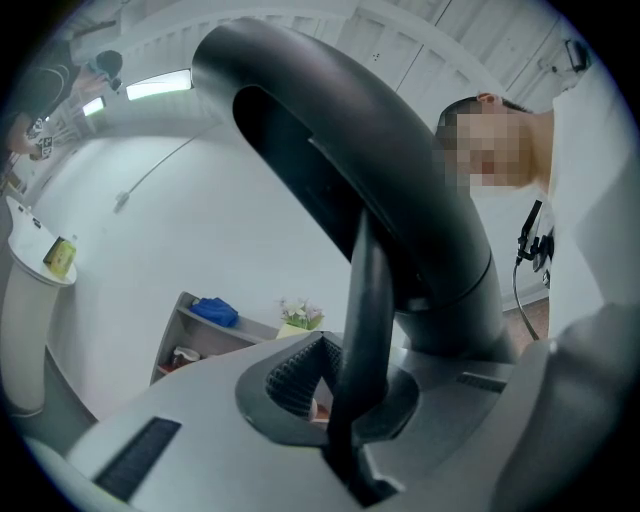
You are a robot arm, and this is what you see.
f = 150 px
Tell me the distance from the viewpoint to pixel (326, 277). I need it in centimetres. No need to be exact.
It's roughly 75 centimetres from the lens.

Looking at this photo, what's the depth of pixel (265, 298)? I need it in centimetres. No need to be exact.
Depth: 63 centimetres.

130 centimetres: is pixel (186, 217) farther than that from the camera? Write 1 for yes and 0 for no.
0

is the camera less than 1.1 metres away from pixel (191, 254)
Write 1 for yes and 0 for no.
1

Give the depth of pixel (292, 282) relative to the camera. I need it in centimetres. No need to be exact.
69 centimetres.

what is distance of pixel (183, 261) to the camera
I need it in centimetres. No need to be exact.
59 centimetres.

